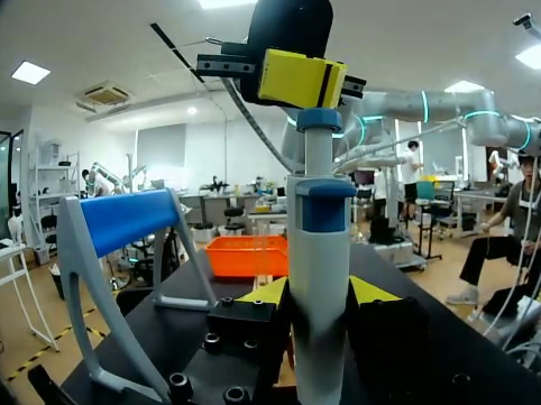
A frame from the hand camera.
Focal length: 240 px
I need to know which of point column 143, row 136 and point column 450, row 196 is farther from the camera.
A) point column 450, row 196
B) point column 143, row 136
B
I'd like to know which is nearer the camera: point column 150, row 311 or point column 421, row 18.
A) point column 421, row 18
B) point column 150, row 311
B
Give me the depth of point column 338, row 61.
A) 391 cm
B) 277 cm
B
Estimate depth: point column 487, row 353.
A) 19 cm
B) 10 cm
C) 36 cm
A
